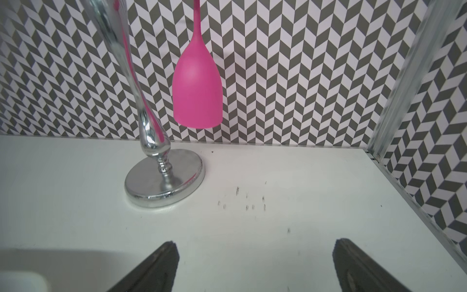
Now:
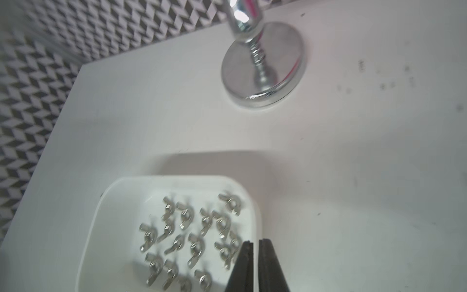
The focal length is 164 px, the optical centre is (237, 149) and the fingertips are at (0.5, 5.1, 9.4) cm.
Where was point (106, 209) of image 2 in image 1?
out of view
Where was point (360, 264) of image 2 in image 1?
out of view
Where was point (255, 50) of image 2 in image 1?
[161, 162]
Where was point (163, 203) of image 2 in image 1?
out of view
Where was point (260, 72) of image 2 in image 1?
[166, 179]
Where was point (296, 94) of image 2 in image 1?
[186, 201]
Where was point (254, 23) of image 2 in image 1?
[160, 145]
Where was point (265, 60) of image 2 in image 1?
[171, 171]
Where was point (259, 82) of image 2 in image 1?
[163, 187]
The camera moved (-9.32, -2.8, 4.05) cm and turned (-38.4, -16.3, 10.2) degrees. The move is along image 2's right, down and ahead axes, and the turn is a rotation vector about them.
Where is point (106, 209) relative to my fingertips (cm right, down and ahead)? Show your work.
In image 1: out of view, so can't triangulate
Estimated depth ≈ 25.5 cm
Right of the camera ≈ -20.6 cm
Down from the camera ≈ 8.8 cm
From the fingertips = (right, down, depth) − fingertips = (-20.6, 8.8, 25.5) − (0.5, 5.1, 9.4) = (-21.1, 3.7, 16.1) cm
If I closed now, would that point be between the fingertips? no
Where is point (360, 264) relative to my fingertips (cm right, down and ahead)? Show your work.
In image 1: out of view, so can't triangulate
Estimated depth ≈ 16.9 cm
Right of the camera ≈ 12.7 cm
Down from the camera ≈ 11.1 cm
From the fingertips = (right, down, depth) − fingertips = (12.7, 11.1, 16.9) − (0.5, 5.1, 9.4) = (12.2, 6.0, 7.5) cm
If I closed now, would that point be between the fingertips? no
